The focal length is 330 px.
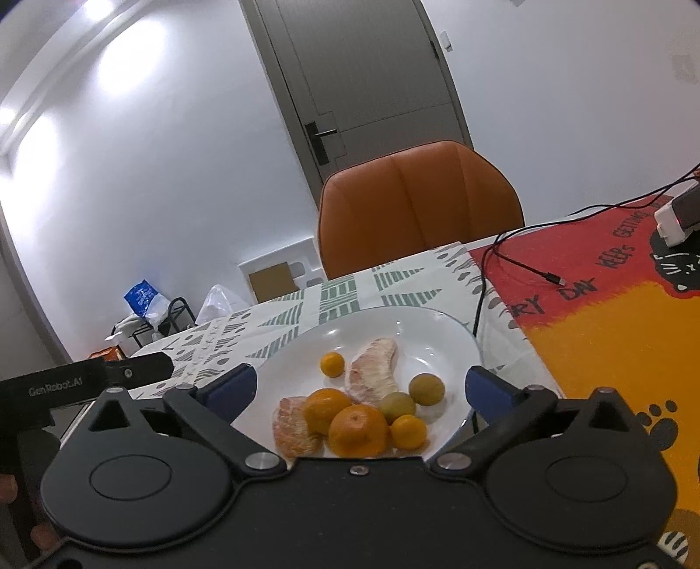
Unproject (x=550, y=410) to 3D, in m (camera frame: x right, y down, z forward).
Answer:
(0.052, 0.033, 0.073)

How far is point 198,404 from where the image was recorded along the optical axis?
7.6 cm

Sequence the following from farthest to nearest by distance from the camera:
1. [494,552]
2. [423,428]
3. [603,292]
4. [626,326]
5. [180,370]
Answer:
1. [180,370]
2. [603,292]
3. [626,326]
4. [423,428]
5. [494,552]

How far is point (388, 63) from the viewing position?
1365 mm

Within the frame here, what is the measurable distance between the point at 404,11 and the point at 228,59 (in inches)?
38.11

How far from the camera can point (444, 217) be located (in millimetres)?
743

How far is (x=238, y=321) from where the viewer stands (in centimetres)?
52.7

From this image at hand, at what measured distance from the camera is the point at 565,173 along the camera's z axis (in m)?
0.842

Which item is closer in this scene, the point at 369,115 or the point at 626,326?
the point at 626,326

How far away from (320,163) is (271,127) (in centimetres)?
32.5

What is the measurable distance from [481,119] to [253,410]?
1.515 m

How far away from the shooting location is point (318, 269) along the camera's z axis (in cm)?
177.6

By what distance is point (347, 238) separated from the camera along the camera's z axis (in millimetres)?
698

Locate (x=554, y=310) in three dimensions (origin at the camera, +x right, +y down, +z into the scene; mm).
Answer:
(198, 23, 290)

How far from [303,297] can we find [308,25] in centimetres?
157.1

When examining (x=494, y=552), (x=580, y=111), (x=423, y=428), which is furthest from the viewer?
(x=580, y=111)

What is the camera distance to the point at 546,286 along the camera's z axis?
0.332m

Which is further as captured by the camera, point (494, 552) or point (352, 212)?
point (352, 212)

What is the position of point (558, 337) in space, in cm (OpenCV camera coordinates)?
(18.2, 4.4, 25.8)

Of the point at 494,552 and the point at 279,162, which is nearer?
the point at 494,552

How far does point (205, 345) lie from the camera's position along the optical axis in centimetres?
48.3

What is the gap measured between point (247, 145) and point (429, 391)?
1665mm

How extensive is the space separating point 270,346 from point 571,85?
0.942 meters
